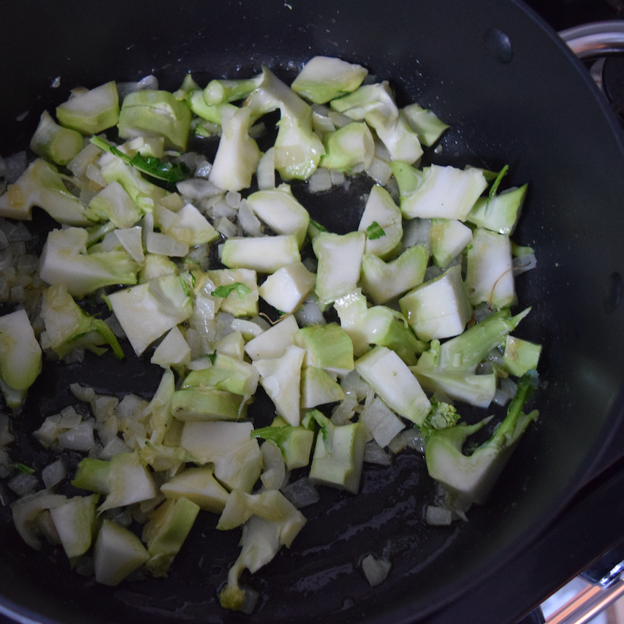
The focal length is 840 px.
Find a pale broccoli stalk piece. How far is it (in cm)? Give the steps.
Pixel: (485, 454)
Opposite edges: (440, 482), (537, 384)
Size in the image = √((537 − 440)² + (482 − 384)²) = 138 px
Physical size ≈ 5.3 cm
Distance = focal length × physical size / size in the image = 840 × 5.3 / 138 = 32.3 cm
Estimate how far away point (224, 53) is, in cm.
40.7
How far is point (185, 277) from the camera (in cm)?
35.8
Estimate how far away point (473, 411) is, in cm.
34.9
